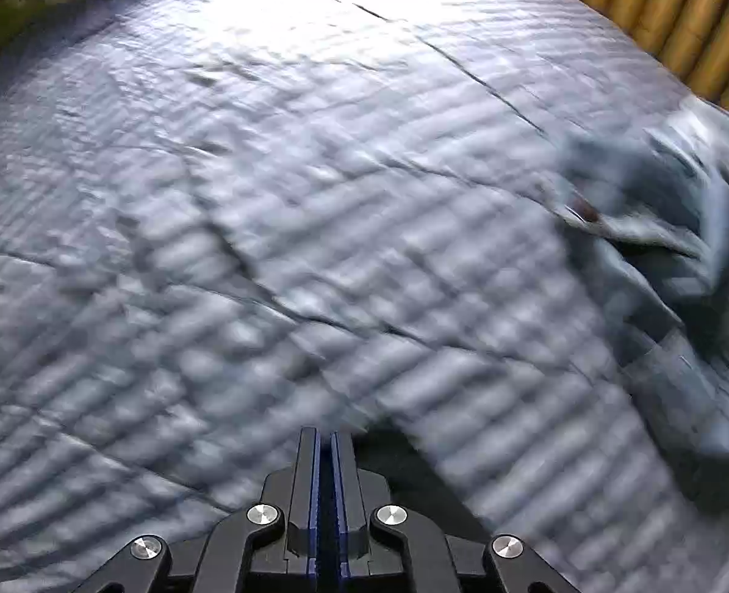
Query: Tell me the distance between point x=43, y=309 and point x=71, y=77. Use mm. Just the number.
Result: 359
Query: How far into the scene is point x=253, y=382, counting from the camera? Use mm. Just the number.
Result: 183
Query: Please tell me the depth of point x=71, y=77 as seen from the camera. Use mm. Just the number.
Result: 319
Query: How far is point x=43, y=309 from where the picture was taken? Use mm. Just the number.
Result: 196
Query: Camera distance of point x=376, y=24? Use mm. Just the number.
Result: 314
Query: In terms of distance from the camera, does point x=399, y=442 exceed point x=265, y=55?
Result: no
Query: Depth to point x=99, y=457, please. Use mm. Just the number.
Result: 163
